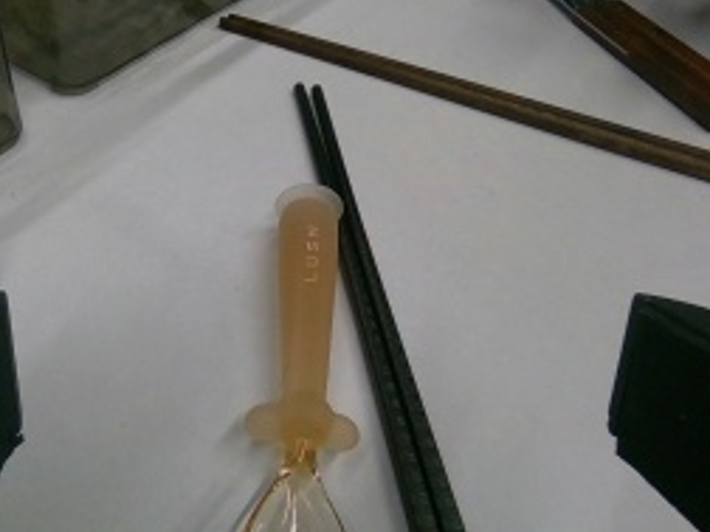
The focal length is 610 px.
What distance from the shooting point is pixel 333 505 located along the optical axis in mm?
142

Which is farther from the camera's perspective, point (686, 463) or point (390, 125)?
point (390, 125)

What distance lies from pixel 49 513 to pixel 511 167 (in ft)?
0.642

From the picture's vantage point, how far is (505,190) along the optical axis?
234 mm

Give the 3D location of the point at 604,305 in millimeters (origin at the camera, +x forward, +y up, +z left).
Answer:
(206, -12, -77)

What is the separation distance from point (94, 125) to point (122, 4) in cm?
4.7

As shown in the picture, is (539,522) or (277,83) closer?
(539,522)

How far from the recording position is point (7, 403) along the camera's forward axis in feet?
0.250

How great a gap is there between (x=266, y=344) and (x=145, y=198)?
0.221ft

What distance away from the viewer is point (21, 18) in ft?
0.655

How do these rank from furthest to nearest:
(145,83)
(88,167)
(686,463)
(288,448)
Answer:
(145,83) → (88,167) → (288,448) → (686,463)

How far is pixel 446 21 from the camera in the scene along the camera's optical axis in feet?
1.035

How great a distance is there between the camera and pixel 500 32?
12.47 inches

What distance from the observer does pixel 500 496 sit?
154mm

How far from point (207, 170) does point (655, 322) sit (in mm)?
157

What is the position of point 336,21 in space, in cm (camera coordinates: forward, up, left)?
(29.4, 11.7, 1.0)

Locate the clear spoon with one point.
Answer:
(297, 401)

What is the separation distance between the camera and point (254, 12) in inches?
11.17
